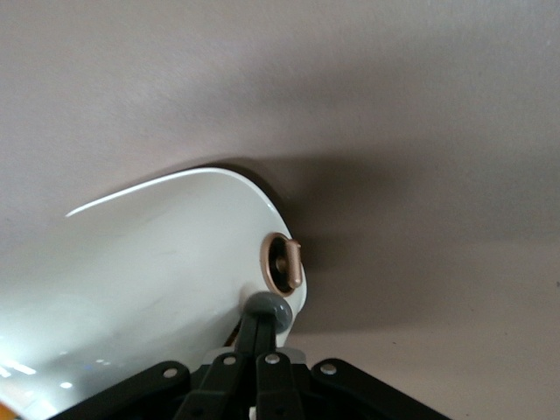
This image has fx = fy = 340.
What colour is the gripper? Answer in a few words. Mostly black
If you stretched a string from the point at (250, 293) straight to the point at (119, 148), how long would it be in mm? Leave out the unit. 171
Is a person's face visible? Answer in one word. No
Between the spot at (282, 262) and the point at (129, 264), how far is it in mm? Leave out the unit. 92
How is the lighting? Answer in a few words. Dim, with soft shadows
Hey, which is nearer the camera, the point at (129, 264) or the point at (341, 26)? point at (129, 264)
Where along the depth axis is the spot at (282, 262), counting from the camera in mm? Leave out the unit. 205
